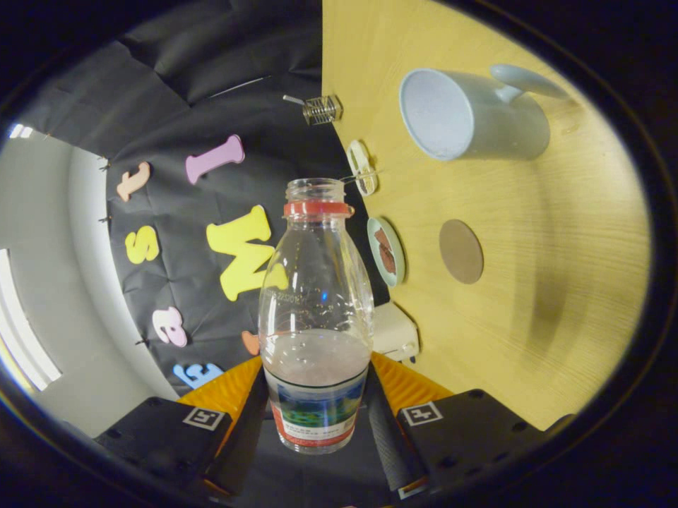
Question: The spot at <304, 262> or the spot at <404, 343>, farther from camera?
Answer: the spot at <404, 343>

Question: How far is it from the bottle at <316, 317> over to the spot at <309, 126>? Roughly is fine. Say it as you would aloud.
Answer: nine hundred forty-two millimetres

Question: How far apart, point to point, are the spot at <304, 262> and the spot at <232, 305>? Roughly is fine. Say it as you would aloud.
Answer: nine hundred twenty-three millimetres

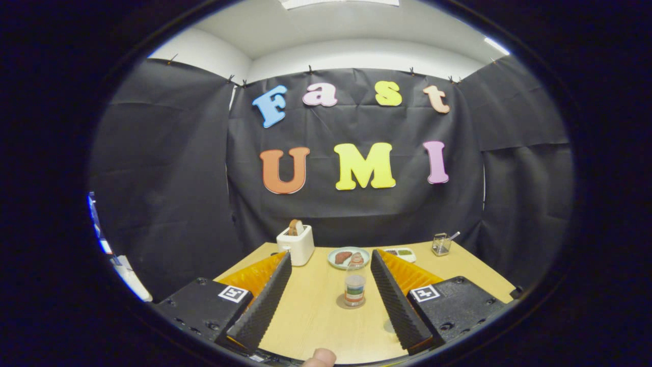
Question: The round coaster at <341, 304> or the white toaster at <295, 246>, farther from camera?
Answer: the white toaster

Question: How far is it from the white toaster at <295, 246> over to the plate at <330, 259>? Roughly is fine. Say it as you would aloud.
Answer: one hundred eighty-seven millimetres

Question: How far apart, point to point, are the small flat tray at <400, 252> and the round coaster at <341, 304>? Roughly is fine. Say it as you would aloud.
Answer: four hundred fifty-two millimetres

